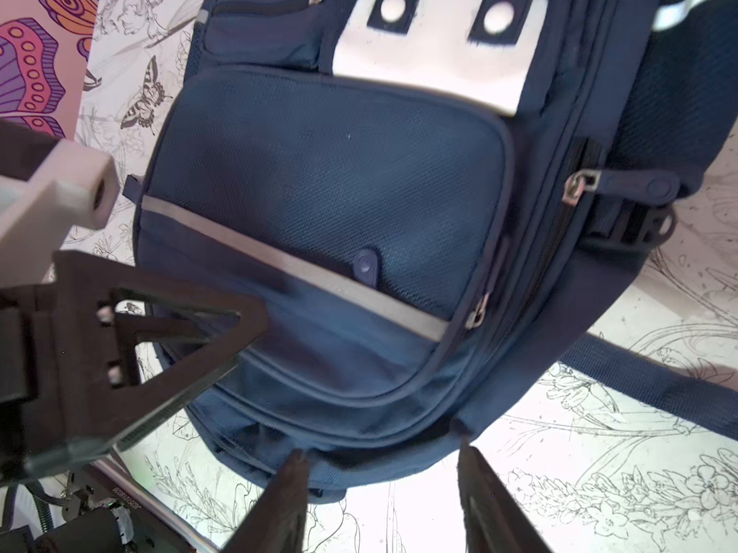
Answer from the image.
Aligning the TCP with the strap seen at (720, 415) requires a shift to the right.
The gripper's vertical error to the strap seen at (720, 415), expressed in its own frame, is 2.1 in down.
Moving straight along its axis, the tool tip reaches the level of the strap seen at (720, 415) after 2.8 in.
